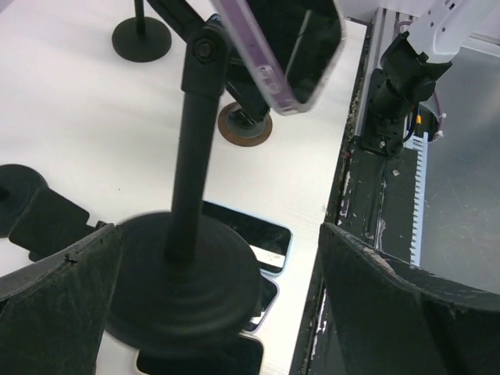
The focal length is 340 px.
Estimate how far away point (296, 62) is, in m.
0.129
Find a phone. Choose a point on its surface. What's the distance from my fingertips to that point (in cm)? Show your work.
Where the fingertips would meet: pixel (218, 230), depth ≈ 14.9 cm
Phone: pixel (269, 287), depth ≈ 44.0 cm
Forward = object depth - fingertip depth = 44.0 - 14.9 = 29.1 cm
Right of the fingertips ≈ 6.3 cm
Down from the fingertips ≈ 11.0 cm
Distance = sqrt(forward^2 + right^2 + down^2) = sqrt(29.1^2 + 6.3^2 + 11.0^2) = 31.7 cm
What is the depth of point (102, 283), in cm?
12.5
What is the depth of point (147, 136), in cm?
55.5
